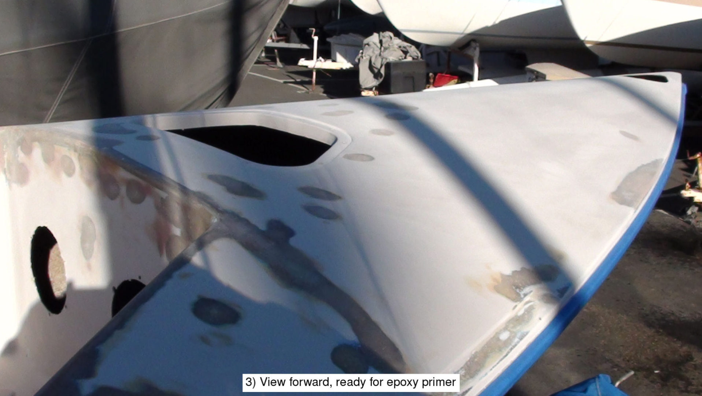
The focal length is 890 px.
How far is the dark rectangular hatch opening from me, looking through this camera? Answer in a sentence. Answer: In camera coordinates, the dark rectangular hatch opening has a depth of 9.0 feet.
